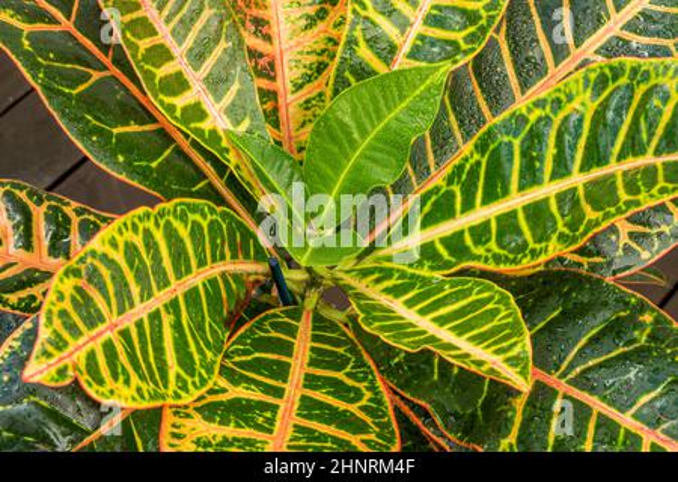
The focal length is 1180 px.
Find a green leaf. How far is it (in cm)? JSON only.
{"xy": [148, 306], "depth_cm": 69.8}
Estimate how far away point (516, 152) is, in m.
0.76
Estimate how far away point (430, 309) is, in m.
0.72
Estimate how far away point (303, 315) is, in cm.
84.5
